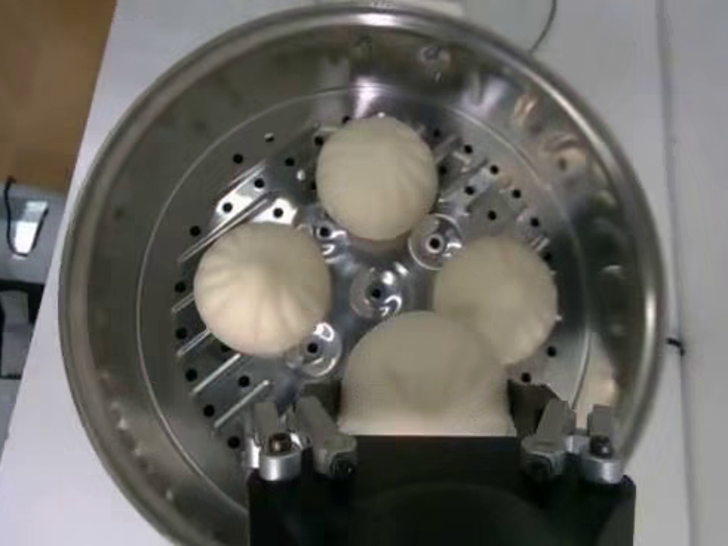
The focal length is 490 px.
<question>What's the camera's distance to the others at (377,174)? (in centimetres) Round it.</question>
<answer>approximately 28 centimetres</answer>
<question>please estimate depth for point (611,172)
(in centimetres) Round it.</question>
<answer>approximately 26 centimetres</answer>
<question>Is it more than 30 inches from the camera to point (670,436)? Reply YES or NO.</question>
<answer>NO</answer>
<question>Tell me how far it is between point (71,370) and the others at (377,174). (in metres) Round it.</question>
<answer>approximately 0.18 metres</answer>
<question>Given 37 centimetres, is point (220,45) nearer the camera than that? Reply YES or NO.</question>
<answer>YES</answer>
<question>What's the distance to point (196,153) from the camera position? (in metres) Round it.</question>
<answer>approximately 0.32 metres</answer>
